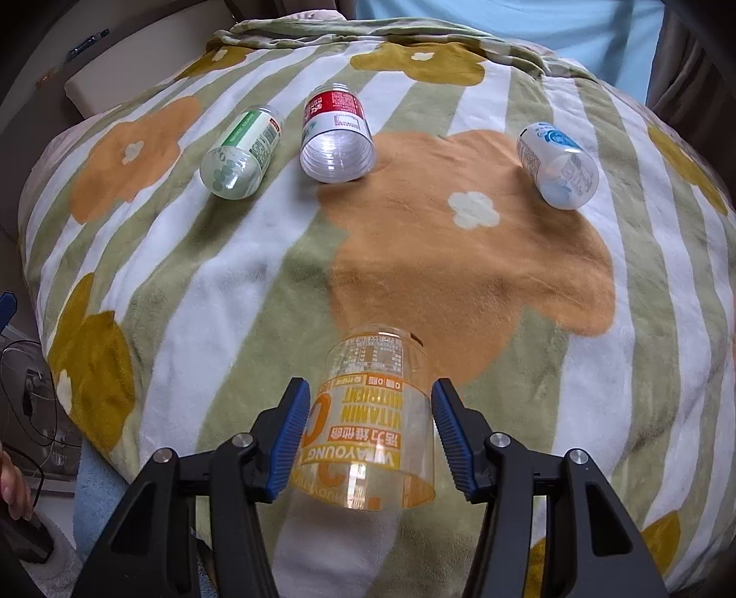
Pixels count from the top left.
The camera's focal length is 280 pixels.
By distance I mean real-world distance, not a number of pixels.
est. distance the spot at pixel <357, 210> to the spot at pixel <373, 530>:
22.0 cm
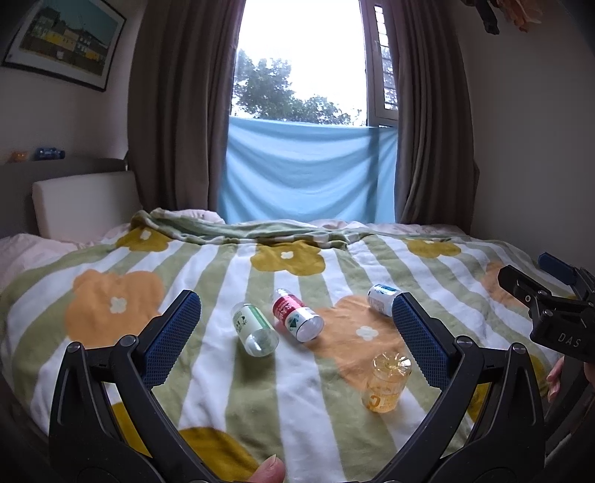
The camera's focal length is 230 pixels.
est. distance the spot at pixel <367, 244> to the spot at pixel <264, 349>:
61.6 cm
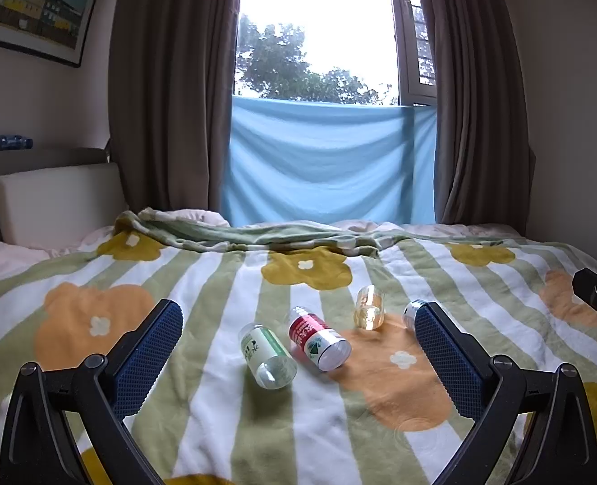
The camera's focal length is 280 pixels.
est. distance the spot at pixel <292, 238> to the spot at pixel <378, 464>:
72.6 cm
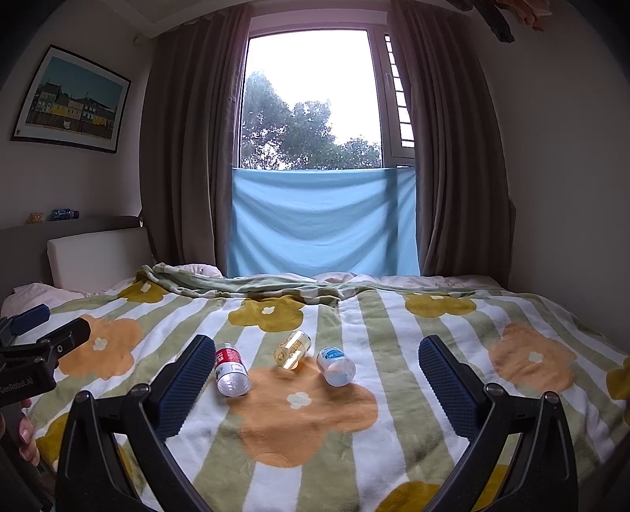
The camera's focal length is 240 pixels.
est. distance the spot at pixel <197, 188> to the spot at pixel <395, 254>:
115.7 cm
